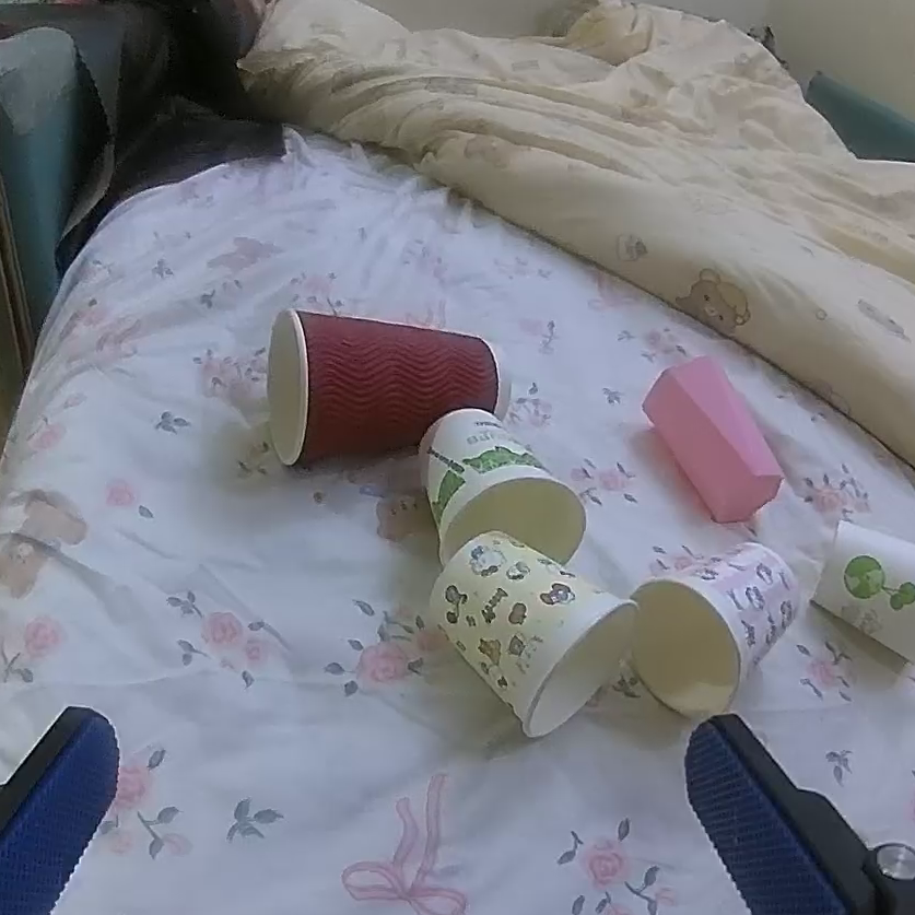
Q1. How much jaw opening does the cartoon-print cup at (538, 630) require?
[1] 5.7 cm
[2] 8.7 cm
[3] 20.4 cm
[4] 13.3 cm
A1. [1] 5.7 cm

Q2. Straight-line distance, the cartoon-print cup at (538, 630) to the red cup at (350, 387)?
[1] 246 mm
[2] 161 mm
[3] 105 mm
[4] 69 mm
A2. [2] 161 mm

